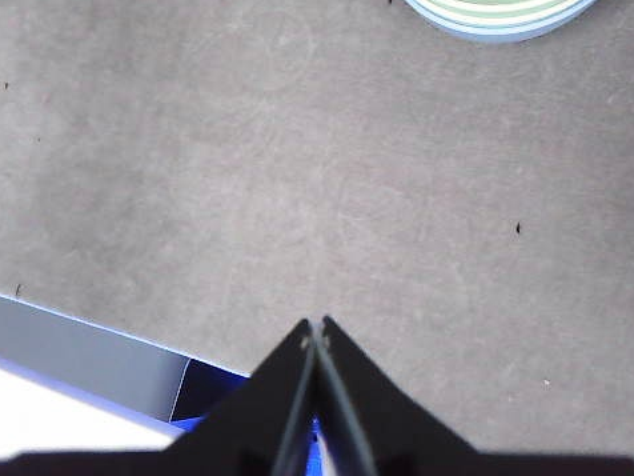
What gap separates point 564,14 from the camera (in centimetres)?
30.6

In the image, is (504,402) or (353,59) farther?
(353,59)

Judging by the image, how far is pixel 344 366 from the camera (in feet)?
0.348

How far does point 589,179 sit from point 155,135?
282 mm

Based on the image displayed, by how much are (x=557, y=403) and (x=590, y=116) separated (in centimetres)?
16.1

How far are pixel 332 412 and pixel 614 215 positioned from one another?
0.282 meters

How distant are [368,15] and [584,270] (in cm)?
20.5

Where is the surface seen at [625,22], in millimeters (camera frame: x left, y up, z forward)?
(-176, 123, 340)

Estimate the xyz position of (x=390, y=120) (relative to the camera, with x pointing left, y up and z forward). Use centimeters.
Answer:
(-4.6, 7.4, 37.4)

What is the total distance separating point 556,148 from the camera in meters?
0.345

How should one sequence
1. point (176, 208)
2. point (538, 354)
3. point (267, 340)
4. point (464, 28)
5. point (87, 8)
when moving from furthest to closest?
point (87, 8) > point (176, 208) > point (267, 340) > point (538, 354) > point (464, 28)

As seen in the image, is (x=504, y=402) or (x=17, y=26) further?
(x=17, y=26)

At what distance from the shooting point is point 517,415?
33.8 cm

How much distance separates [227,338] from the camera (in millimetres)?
391

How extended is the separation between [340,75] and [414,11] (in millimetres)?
61

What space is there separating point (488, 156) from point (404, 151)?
50 mm

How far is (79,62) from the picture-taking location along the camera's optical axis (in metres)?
0.445

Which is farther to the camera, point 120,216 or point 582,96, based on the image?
point 120,216

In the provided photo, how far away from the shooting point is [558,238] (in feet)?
1.115

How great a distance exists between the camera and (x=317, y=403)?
0.119 metres

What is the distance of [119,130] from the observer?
0.430 meters

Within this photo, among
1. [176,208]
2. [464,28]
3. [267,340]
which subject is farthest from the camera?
[176,208]

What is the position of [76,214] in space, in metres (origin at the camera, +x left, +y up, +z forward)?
(0.173, 0.017, 0.433)
